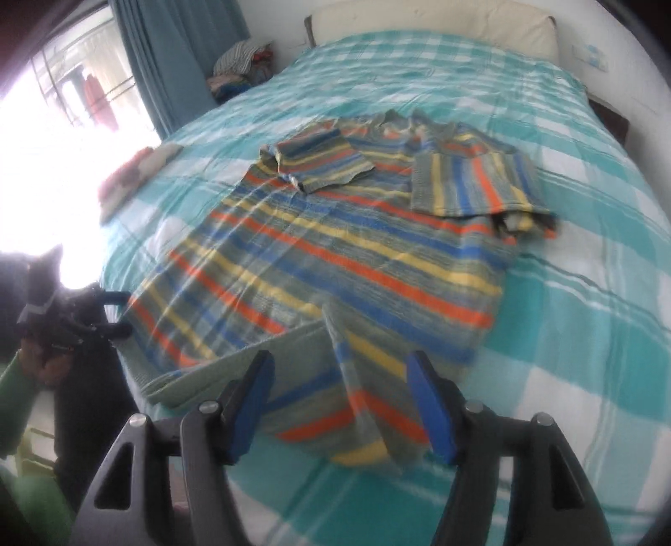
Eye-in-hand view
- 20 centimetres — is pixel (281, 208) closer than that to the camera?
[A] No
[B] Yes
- A
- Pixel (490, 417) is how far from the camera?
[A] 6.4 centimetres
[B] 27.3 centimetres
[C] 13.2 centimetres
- A
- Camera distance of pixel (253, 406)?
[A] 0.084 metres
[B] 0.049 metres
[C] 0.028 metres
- A
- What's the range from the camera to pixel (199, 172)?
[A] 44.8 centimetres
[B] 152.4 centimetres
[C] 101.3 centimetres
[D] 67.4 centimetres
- A
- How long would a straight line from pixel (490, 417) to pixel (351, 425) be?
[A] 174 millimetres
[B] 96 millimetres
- B
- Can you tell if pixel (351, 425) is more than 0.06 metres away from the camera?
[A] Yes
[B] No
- A
